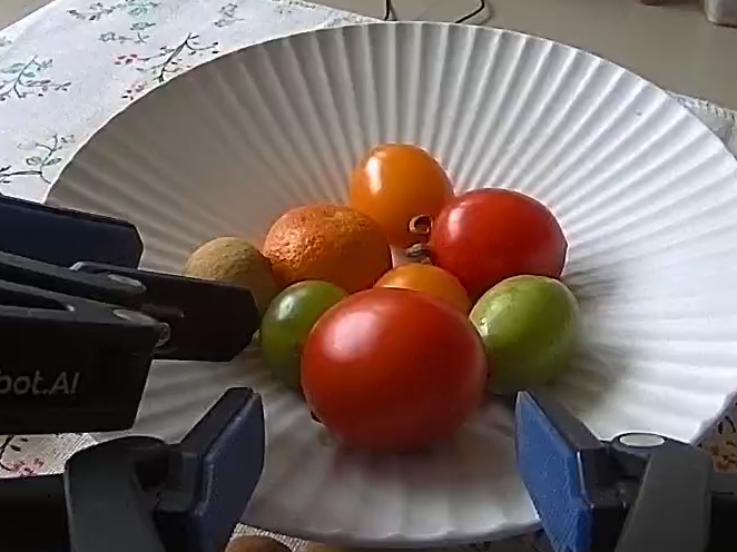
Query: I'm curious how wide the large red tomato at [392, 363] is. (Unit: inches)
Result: Roughly 1.6 inches.
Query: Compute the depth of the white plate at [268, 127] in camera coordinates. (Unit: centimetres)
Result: Roughly 28.6 centimetres.
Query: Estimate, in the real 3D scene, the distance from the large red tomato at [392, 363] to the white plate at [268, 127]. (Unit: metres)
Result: Roughly 0.140 metres.
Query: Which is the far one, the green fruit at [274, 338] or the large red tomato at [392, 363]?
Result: The green fruit.
